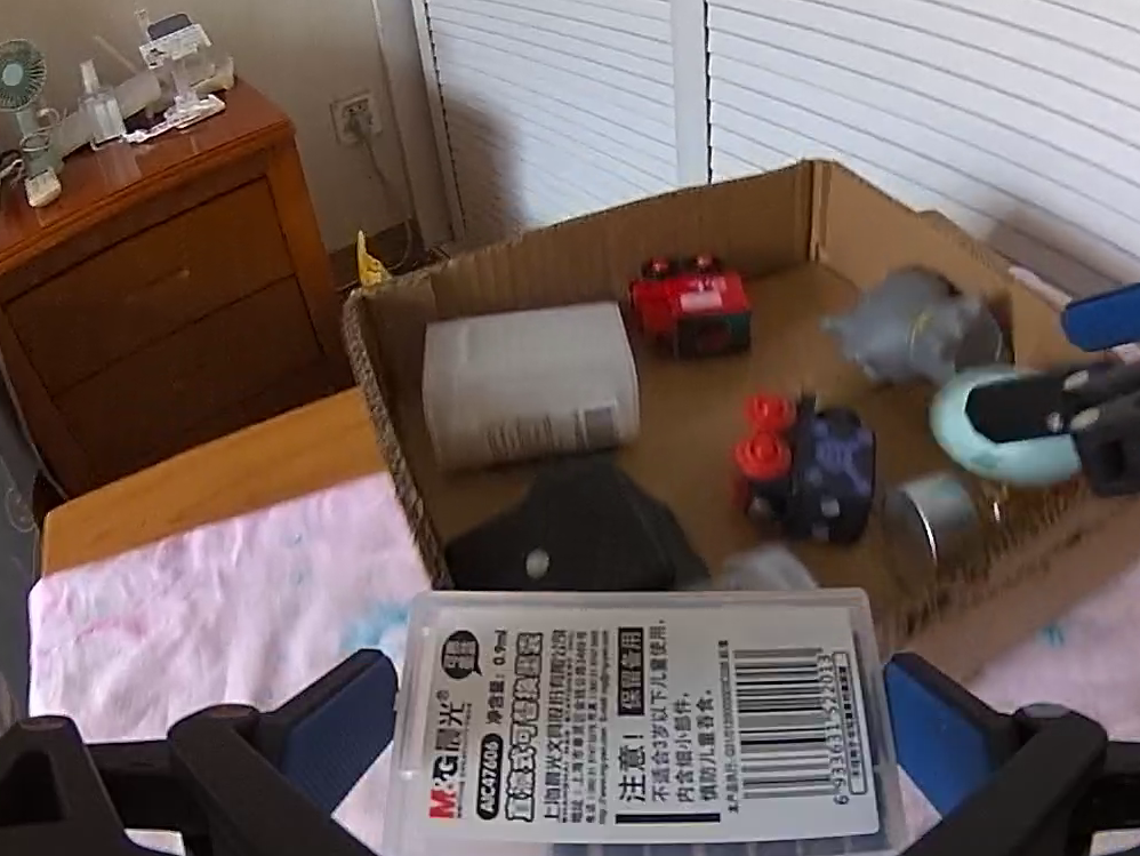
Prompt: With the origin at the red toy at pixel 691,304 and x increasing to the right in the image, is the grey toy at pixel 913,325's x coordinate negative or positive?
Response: Positive

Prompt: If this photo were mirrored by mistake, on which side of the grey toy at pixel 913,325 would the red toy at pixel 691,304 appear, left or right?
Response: Right

